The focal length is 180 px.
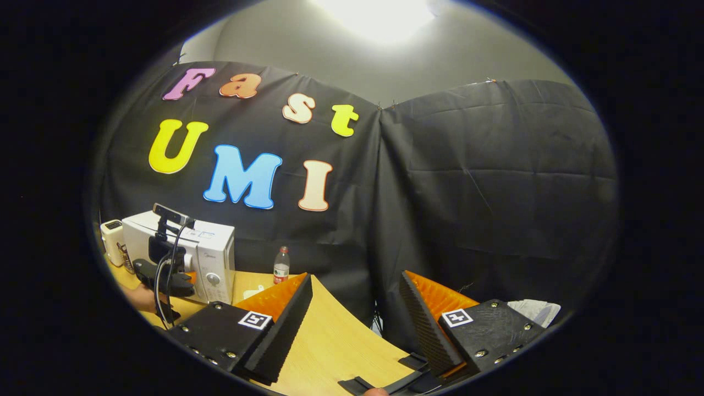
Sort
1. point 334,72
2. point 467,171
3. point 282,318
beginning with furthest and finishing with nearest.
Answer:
point 334,72, point 467,171, point 282,318

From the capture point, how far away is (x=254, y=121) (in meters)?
0.695

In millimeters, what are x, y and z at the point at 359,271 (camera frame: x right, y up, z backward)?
(32, -466, -966)

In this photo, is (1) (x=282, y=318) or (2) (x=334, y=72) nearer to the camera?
(1) (x=282, y=318)

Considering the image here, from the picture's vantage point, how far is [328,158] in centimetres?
94.3

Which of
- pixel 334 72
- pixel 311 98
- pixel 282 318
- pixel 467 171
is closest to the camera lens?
pixel 282 318

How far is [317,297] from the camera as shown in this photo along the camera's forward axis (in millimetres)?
627

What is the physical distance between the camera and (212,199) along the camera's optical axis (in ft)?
1.992

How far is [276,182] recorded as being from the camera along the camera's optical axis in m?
0.791

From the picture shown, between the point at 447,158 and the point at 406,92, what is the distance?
1061mm

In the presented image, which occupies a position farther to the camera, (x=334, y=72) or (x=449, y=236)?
(x=334, y=72)

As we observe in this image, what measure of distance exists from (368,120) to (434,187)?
705 millimetres

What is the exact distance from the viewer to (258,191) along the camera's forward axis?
0.741 meters

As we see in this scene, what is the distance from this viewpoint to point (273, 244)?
780 millimetres

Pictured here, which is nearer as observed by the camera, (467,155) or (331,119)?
(467,155)

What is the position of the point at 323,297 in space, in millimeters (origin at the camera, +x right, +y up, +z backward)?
(-131, -455, -628)

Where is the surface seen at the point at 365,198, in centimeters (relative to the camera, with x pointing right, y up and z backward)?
(6.4, 1.9, -103.0)

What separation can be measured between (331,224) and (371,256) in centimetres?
30.8

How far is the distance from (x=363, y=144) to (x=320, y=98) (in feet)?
1.433

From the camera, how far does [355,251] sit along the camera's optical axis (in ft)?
3.342

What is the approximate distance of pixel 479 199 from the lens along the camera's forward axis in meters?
0.602

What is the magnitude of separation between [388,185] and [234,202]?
0.810 m

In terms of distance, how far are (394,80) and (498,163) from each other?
1.354 meters
